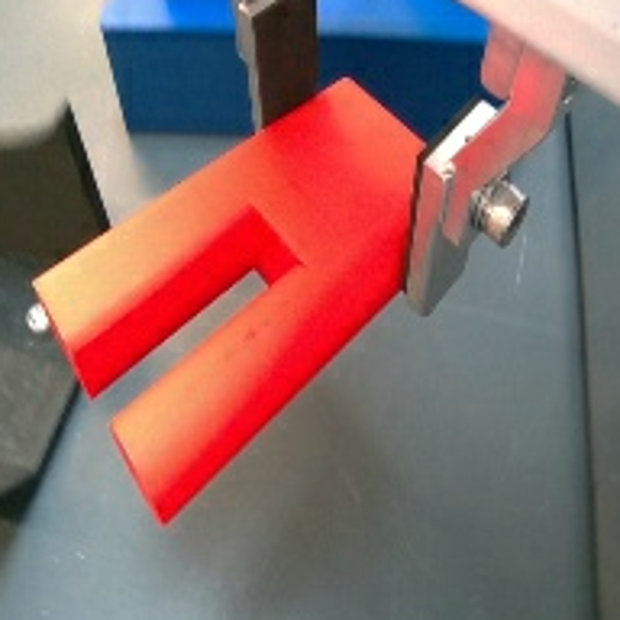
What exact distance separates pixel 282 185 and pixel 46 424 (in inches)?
4.94

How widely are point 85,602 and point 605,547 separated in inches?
7.18

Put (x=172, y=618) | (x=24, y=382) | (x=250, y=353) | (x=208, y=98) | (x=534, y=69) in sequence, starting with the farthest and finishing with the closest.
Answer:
(x=208, y=98)
(x=24, y=382)
(x=172, y=618)
(x=250, y=353)
(x=534, y=69)

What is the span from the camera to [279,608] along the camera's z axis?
0.175 m

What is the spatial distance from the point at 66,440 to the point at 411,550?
0.138 meters

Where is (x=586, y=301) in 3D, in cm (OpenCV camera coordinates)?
(12.5, -0.3, 22.2)

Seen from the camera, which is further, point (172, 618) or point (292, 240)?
point (172, 618)

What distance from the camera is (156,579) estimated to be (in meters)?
0.180

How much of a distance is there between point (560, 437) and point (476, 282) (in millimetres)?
65

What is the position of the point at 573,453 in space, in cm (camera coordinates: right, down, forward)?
(10.7, 4.4, 20.0)

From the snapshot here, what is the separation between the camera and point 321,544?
0.185 metres

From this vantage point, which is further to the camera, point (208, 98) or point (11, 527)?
point (208, 98)

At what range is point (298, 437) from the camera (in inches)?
8.01

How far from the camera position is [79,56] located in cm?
31.7

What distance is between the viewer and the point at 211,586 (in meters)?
0.179

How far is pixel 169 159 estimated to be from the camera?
27.6 centimetres

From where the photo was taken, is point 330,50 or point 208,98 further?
point 208,98

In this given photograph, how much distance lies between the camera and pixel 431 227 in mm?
118

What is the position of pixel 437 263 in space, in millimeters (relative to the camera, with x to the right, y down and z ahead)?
(33, -9, 128)

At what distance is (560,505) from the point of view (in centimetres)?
19.0

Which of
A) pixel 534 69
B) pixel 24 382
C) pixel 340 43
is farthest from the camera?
pixel 340 43

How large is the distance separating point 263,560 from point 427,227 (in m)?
0.113
